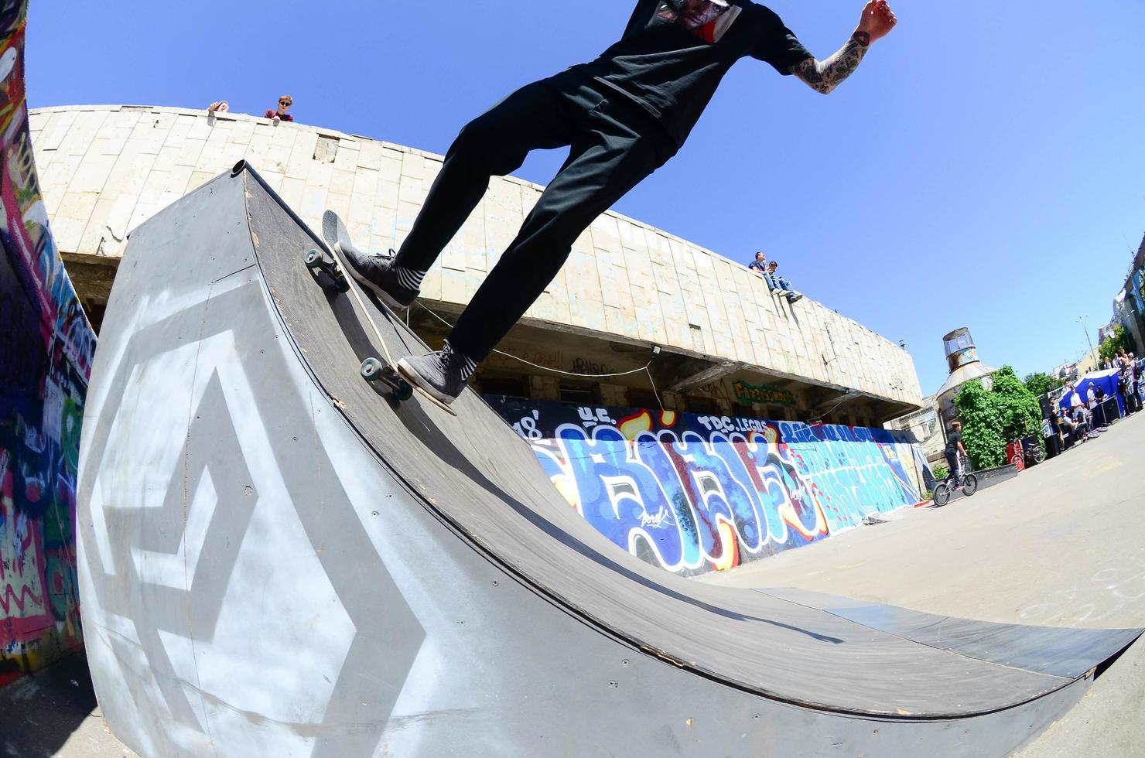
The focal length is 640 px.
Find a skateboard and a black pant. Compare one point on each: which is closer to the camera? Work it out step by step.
Skateboard: at (345, 284), depth ≈ 194.4 cm
Black pant: at (560, 207), depth ≈ 173.2 cm
Depths: 173.2 < 194.4
Closer to the camera: black pant
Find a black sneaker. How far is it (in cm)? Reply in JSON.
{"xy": [377, 276], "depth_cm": 217.3}
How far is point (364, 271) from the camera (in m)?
2.180
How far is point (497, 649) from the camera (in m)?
1.159
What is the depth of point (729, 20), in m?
1.913
